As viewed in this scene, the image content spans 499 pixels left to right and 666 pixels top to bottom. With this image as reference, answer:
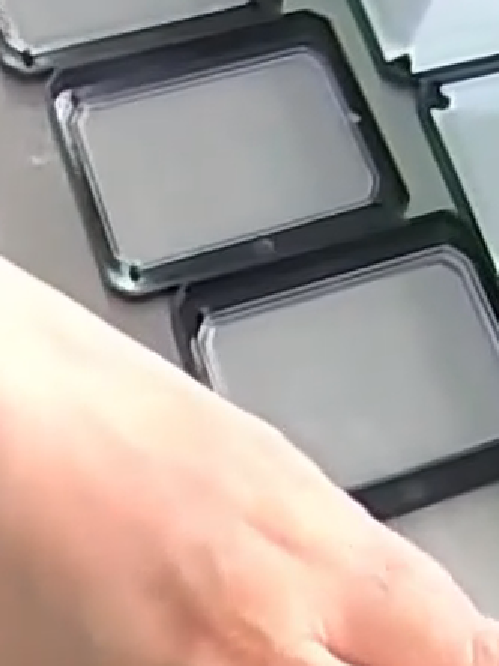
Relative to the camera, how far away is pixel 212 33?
12.64 inches

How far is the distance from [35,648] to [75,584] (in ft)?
0.04

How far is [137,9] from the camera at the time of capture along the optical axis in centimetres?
31.8

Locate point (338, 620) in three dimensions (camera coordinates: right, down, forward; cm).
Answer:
(1.5, 4.8, 19.9)

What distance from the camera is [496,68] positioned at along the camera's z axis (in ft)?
1.05

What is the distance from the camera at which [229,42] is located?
1.051 ft

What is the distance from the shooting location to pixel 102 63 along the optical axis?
313mm

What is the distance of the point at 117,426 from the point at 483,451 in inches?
4.27

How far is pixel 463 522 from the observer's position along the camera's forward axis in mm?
272

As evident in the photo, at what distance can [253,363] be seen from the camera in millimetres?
285

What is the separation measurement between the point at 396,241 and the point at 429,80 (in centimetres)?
5.1

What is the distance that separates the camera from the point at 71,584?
7.49 inches

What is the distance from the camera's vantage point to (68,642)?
0.19 m

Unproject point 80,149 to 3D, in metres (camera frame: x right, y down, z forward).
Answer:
(-0.044, -0.048, 0.304)

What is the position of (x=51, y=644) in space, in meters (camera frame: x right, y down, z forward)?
(-0.032, 0.050, 0.192)

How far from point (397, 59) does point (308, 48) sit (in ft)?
0.08
